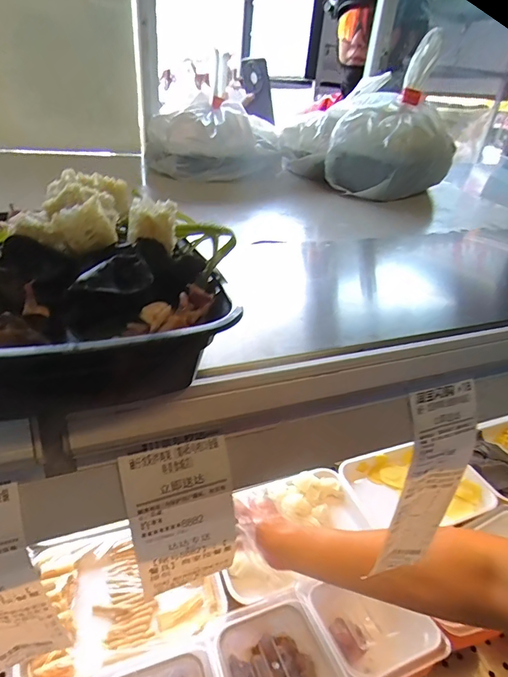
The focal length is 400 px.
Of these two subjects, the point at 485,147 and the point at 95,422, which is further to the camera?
the point at 485,147

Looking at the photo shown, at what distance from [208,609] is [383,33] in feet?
3.502

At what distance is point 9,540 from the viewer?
183 mm

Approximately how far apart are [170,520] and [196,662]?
48.1 cm

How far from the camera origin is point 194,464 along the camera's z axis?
0.701 feet

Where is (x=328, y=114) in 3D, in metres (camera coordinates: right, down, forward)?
(0.129, -0.386, 0.690)

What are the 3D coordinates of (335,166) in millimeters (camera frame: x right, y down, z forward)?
(135, -284, 663)

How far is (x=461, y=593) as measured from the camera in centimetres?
40.0

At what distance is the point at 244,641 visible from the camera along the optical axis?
61.8 cm

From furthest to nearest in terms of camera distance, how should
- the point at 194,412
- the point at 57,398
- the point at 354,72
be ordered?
the point at 354,72
the point at 194,412
the point at 57,398

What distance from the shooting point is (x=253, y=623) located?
637mm

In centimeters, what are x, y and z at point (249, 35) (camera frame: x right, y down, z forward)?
(-2.2, -144.0, 190.6)

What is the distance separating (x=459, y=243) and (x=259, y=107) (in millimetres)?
627

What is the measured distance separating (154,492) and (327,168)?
24.40 inches

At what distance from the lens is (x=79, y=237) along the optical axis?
0.623 ft

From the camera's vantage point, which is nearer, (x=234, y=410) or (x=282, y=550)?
(x=234, y=410)

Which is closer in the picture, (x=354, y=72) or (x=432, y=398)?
(x=432, y=398)

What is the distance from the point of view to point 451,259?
1.181 meters

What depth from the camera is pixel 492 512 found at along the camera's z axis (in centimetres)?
78.4

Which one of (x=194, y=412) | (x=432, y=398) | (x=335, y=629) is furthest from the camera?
(x=335, y=629)

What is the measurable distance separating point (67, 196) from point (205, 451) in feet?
0.490

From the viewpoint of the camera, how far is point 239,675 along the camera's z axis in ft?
1.759

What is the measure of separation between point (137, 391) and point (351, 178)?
1.910 feet
